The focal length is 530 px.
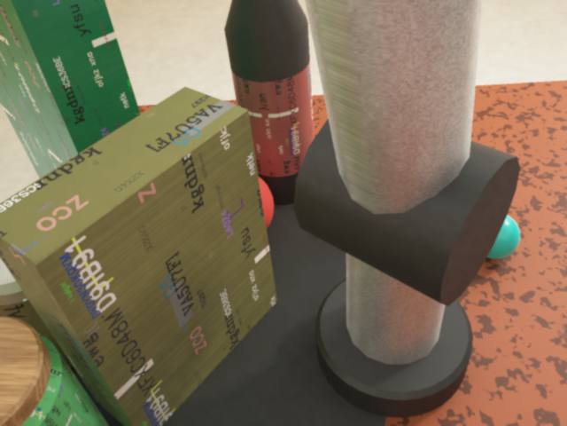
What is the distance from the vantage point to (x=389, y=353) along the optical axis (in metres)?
0.38

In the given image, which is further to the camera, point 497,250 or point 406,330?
point 497,250

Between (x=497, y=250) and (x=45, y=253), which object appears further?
(x=497, y=250)

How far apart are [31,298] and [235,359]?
0.18m

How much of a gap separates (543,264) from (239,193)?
30.1cm

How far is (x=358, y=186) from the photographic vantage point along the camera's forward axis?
0.919 ft

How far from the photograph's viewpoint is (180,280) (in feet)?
1.17

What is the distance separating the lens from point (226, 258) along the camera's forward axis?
15.41 inches

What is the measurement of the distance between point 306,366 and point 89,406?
171 mm

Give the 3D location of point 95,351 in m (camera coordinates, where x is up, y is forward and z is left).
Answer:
(-0.083, 0.317, 0.112)

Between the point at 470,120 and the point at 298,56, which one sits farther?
the point at 298,56

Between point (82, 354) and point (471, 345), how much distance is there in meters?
0.28

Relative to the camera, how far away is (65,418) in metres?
0.30

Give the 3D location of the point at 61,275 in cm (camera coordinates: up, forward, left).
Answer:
(-3.2, 27.5, 11.5)

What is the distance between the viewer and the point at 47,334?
0.41m

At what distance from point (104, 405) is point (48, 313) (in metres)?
0.13

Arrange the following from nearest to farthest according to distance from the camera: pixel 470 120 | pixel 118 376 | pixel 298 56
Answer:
pixel 470 120
pixel 118 376
pixel 298 56

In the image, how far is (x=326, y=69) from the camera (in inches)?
9.06

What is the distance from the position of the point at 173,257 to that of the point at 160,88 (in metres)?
2.50

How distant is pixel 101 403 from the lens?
41.7 centimetres

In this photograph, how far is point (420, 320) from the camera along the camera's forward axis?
356 mm

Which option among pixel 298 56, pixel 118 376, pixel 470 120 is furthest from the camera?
pixel 298 56

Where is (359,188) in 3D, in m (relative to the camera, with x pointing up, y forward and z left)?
(0.013, 0.281, -0.040)
